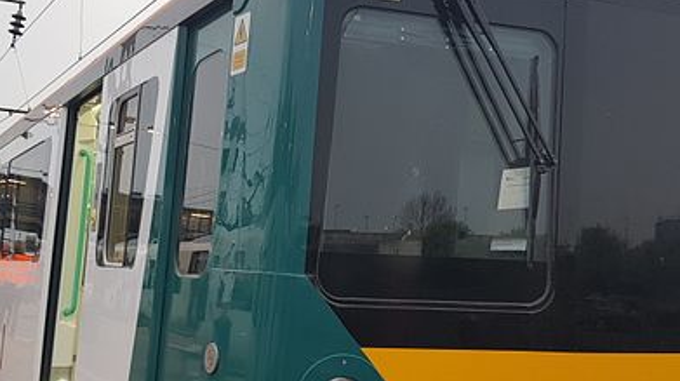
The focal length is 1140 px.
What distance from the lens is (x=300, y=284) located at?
3.21 meters

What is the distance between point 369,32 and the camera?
3.35 meters

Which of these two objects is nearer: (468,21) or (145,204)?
(468,21)

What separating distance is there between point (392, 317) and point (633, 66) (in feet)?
3.81

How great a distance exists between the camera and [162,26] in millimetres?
4762

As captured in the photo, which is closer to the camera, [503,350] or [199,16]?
[503,350]

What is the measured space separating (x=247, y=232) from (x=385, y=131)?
0.51 meters

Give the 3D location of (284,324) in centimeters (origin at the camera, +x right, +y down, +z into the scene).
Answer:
(-15, 37, 318)

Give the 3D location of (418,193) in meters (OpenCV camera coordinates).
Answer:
(0.23, 0.01, 3.39)

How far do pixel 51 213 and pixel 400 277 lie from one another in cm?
435

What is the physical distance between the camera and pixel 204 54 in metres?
4.25

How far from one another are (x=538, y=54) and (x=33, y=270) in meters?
4.82

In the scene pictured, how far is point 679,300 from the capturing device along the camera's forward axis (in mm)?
3637

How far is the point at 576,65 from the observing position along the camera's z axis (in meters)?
3.55

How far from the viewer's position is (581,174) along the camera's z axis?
3513 mm

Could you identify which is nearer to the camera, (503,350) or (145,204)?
(503,350)

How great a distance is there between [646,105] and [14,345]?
5563 mm

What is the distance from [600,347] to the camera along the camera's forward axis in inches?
137

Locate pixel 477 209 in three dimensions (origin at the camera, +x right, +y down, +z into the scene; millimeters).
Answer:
(419, 58, 3454)

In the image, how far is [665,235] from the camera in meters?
3.63

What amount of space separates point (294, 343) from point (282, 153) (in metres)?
0.54
